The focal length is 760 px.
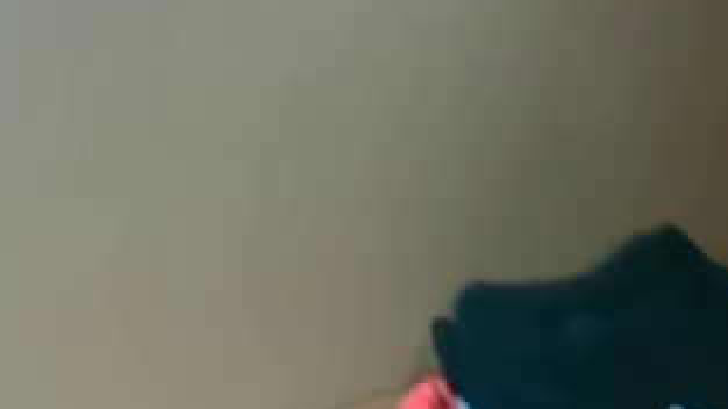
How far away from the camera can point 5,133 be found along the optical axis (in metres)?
0.528

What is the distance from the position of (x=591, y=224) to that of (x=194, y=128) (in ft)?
1.154

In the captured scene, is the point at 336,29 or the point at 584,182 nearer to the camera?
the point at 336,29

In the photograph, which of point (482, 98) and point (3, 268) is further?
point (482, 98)

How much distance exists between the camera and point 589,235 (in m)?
0.675

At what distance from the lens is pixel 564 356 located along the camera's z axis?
54.1 centimetres

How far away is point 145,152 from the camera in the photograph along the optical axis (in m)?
0.557

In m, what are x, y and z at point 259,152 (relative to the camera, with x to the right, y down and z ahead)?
(-0.082, -0.041, 0.579)

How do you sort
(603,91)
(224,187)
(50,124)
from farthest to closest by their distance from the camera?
(603,91) → (224,187) → (50,124)

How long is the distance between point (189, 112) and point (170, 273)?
0.130m

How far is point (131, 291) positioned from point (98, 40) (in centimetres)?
19.7

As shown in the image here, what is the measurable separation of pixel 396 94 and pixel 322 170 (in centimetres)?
8.4

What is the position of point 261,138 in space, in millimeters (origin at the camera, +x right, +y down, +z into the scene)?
(-80, -51, 577)

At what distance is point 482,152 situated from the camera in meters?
0.626

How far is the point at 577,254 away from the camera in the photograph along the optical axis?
678 millimetres

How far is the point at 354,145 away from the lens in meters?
0.597

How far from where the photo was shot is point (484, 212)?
2.110ft

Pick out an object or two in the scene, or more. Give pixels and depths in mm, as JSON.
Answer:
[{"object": "black garment", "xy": [619, 370], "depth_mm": 518}]
